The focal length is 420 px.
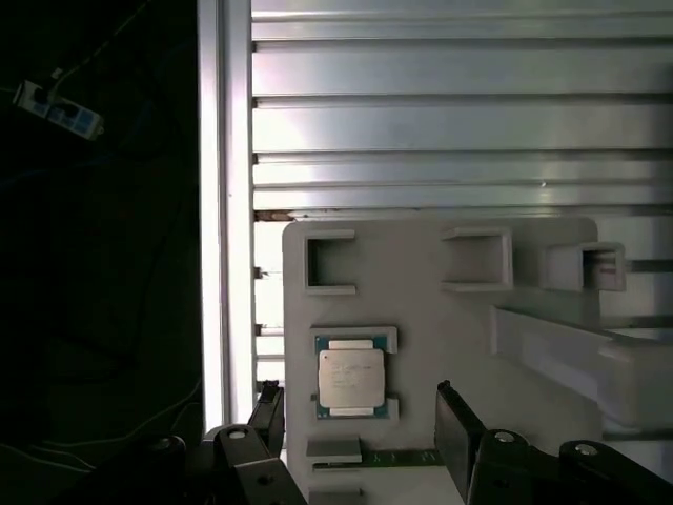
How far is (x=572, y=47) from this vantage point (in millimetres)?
291

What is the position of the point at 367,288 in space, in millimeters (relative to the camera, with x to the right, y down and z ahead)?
(23, 19, 285)

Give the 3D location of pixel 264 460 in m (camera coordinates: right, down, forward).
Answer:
(-0.016, 0.044, 0.092)

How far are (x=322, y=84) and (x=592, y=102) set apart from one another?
0.19 m

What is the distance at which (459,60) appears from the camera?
0.959 ft

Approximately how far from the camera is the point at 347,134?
293 millimetres

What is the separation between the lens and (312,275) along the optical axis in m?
0.27

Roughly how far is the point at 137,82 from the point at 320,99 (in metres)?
1.04

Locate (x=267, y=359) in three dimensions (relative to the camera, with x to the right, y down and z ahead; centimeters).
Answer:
(-4.7, 6.9, 29.2)

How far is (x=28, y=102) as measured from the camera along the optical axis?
1.11 metres

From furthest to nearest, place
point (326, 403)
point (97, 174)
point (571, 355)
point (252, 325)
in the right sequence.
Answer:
point (97, 174)
point (252, 325)
point (326, 403)
point (571, 355)

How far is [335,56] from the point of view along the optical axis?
0.961ft

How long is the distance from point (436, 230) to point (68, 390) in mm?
1204

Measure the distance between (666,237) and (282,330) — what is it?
279mm

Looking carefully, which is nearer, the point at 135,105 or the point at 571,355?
the point at 571,355

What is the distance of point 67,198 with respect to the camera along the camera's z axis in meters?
1.11

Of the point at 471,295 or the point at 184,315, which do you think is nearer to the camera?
the point at 471,295

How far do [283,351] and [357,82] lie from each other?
19.6 cm

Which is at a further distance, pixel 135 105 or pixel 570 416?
pixel 135 105

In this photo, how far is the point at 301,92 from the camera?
0.960 feet

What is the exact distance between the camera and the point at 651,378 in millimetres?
146

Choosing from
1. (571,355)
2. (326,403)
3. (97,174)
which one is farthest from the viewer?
(97,174)

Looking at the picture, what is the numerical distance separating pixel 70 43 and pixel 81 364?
0.87 metres
